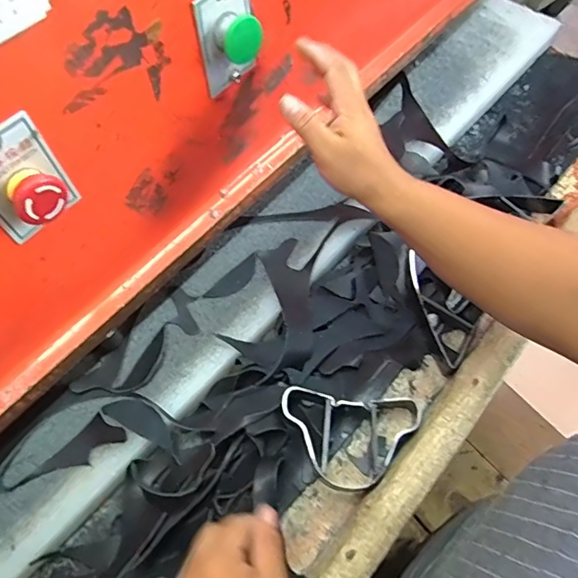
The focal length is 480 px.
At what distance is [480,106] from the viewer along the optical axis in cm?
68.9

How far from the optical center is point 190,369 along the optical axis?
513 millimetres

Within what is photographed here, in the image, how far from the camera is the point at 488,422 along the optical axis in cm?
133.9

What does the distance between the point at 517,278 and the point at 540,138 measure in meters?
0.41

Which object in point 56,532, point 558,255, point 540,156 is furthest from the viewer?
point 540,156

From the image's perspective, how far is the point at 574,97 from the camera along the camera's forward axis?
2.329 ft

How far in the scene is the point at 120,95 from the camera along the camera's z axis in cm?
37.2

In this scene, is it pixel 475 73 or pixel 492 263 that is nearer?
pixel 492 263

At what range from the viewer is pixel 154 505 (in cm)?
46.9

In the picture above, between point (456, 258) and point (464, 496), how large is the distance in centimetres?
104.1

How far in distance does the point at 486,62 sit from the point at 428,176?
239 mm

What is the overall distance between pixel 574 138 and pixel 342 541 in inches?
23.53

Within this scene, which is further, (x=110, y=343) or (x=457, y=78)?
(x=457, y=78)

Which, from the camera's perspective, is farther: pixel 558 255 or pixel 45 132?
pixel 558 255

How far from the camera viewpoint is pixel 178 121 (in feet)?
1.43

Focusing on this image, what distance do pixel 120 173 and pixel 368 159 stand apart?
0.21 metres

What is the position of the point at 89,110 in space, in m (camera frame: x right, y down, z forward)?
(-0.148, -0.132, 0.359)

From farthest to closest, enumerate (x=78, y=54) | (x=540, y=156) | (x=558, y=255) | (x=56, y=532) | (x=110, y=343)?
(x=540, y=156)
(x=110, y=343)
(x=56, y=532)
(x=558, y=255)
(x=78, y=54)

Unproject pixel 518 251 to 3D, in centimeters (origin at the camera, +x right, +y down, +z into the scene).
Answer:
(18.4, -3.0, 38.9)

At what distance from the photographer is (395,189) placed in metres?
0.41

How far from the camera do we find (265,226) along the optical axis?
59.8cm

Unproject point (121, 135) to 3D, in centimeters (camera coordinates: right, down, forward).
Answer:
(-13.6, -12.5, 39.5)

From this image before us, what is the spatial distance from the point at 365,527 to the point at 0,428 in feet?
1.13
